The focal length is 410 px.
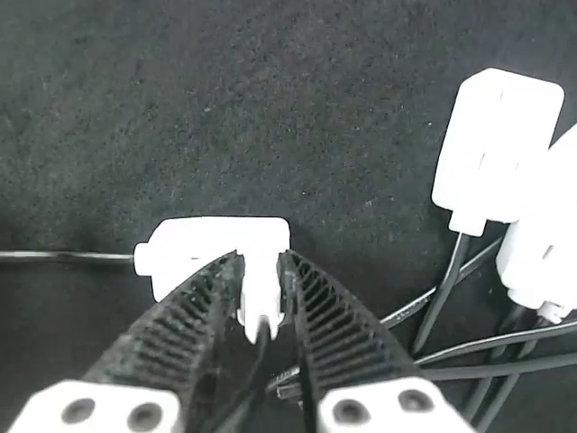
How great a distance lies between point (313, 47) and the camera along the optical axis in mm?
152

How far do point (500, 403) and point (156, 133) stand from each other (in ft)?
0.566

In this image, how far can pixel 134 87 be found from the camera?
15.5 cm

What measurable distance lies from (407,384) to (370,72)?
0.368ft

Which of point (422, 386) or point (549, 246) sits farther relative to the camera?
point (549, 246)

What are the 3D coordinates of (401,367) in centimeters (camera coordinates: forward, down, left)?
(8.5, 3.2, -2.4)

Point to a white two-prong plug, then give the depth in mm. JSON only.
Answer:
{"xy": [261, 302], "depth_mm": 122}

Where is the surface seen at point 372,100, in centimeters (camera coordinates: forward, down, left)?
(15.3, -4.1, -3.3)

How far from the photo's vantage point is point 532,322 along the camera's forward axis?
15.9 cm

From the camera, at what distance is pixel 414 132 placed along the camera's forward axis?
0.504 feet

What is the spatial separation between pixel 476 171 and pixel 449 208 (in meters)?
0.016

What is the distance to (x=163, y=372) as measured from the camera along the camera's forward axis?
8.3 cm

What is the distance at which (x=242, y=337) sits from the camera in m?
0.161

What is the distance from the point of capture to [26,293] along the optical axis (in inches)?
6.52

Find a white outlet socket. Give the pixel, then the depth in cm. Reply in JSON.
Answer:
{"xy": [212, 249], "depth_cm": 13.9}

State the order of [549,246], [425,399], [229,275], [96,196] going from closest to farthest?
[425,399], [229,275], [549,246], [96,196]

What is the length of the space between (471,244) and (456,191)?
1.08 inches

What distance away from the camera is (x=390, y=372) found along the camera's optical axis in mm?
84

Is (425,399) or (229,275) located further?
(229,275)
